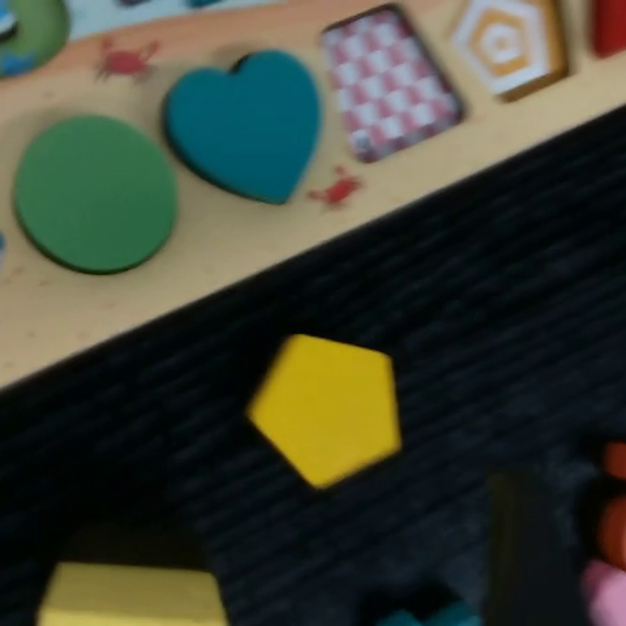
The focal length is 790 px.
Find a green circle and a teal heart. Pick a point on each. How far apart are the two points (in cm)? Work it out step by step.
Green circle: at (94, 194), depth ≈ 17.3 cm
Teal heart: at (245, 123), depth ≈ 18.5 cm
Offset in the image plane ≈ 3.6 cm
Depth offset = 18.5 - 17.3 = 1.2 cm
Distance = √(offset in the image plane² + depth offset²) = √(3.6² + 1.2²) = 3.8 cm
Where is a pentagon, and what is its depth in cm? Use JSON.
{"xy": [325, 410], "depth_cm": 18.5}
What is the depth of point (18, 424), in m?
0.18
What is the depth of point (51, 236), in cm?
17.0
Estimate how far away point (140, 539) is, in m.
0.18
